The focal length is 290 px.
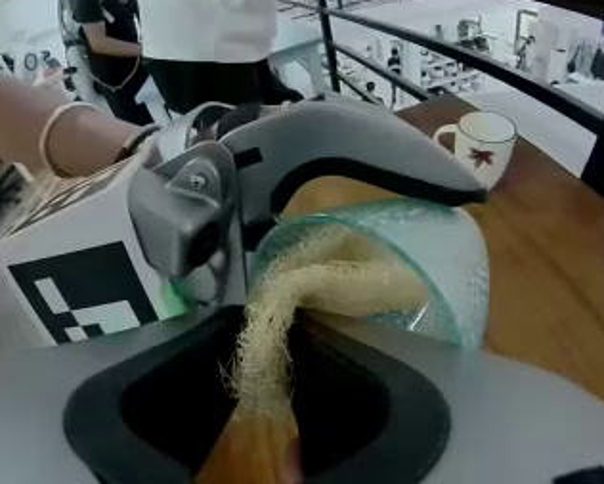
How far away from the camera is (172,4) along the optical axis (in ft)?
1.449

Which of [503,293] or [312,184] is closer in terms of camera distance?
[503,293]

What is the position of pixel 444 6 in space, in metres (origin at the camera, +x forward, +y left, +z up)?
(2.913, -2.064, 3.017)

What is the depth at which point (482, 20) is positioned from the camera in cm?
297.2

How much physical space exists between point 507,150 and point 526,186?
9.6 cm

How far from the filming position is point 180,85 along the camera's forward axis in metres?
0.571

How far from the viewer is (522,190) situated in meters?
0.368

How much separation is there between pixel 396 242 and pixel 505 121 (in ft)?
1.177

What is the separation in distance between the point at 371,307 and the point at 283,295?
3.3 centimetres

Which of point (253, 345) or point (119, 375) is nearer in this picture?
point (119, 375)

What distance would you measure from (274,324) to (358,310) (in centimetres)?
3.2

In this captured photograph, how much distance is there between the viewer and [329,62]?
1.353 m

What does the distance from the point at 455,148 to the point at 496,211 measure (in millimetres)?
101

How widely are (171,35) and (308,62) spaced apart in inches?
26.67

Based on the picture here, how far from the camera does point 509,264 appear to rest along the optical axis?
1.038 feet

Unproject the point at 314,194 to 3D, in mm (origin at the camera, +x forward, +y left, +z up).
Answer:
(456, -20, 74)

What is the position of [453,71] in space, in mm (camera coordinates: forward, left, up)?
(3261, -2133, 2160)

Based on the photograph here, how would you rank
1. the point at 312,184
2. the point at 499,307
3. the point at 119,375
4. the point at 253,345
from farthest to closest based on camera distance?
1. the point at 312,184
2. the point at 499,307
3. the point at 253,345
4. the point at 119,375

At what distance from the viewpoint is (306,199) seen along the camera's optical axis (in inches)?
17.85

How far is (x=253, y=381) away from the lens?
0.103 meters

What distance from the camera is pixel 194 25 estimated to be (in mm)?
478

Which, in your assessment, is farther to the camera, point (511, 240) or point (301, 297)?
point (511, 240)

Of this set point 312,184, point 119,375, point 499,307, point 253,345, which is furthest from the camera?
point 312,184
